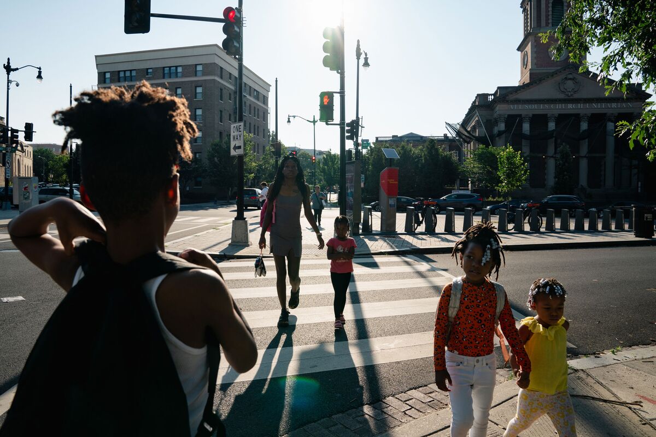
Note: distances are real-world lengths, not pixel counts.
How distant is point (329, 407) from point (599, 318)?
4.56m

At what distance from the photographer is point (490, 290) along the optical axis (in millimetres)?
2830

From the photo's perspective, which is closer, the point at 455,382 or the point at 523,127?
the point at 455,382

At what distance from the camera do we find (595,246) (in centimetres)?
1517

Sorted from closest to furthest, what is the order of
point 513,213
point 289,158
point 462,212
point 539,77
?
1. point 289,158
2. point 513,213
3. point 462,212
4. point 539,77

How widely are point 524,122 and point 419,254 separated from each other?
47051 millimetres

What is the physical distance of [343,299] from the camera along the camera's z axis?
18.6ft

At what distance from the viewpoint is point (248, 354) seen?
4.69 feet

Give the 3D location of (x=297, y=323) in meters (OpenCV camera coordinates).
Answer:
(-0.38, 1.31, 6.10)

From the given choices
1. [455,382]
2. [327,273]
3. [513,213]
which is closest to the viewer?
[455,382]

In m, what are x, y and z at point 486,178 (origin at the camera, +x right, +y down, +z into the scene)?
(15.24, -3.82, 47.31)

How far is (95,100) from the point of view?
1.38 m

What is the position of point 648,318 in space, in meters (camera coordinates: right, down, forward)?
(4.31, 1.34, 6.61)

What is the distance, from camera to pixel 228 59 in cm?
6438

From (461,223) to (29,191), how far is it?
2312 cm

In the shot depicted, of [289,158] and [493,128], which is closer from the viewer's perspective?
[289,158]

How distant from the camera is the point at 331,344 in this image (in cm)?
532

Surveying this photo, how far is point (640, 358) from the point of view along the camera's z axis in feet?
16.0

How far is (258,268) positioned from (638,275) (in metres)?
8.23

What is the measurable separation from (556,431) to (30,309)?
21.0 ft

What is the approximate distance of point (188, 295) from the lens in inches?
51.0

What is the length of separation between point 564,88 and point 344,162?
45.6m

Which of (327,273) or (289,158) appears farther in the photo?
(327,273)
